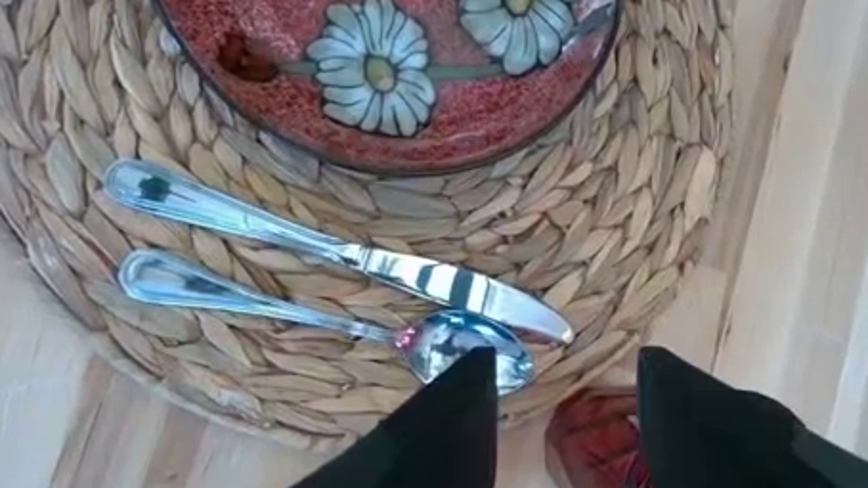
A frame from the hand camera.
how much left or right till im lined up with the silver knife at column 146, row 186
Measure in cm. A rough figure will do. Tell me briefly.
I'd say 17 centimeters to the left.
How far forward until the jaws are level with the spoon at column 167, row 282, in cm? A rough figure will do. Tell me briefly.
Approximately 15 centimeters.
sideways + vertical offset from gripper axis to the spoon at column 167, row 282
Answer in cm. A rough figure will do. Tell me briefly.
Go 16 centimeters to the left and 4 centimeters down.
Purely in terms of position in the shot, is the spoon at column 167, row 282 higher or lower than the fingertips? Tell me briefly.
The spoon at column 167, row 282 is higher in the shot.
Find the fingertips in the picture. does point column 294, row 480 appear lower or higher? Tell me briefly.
Point column 294, row 480 is lower in the picture.
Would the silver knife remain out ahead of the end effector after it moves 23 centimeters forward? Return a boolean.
false
